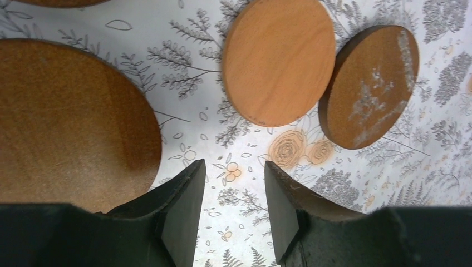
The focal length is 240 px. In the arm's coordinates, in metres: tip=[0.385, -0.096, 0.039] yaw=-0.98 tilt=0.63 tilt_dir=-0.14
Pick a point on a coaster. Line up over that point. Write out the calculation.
Coaster: at (279, 50)
Spot straight below the gripper: (216, 147)
Offset right in the image ~ 0.042 m
Offset up in the image ~ 0.066 m
Image right, in the arm's axes = (cos(yaw), sin(yaw)) = (cos(-0.98), sin(-0.98)) = (0.557, -0.830)
Image up, in the arm's axes = (-sin(yaw), cos(yaw)) = (0.830, 0.557)
Move = offset right * image right + offset up * image up = 0.042 * (0.557, -0.830) + 0.066 * (0.830, 0.557) = (0.078, 0.002) m
New position = tip + move = (0.385, -0.096) + (0.078, 0.002) = (0.463, -0.094) m
Distance to move = sqrt(0.078**2 + 0.002**2) = 0.078 m
Lined up before moving (within 0.02 m)? 0.078 >= 0.02, so no
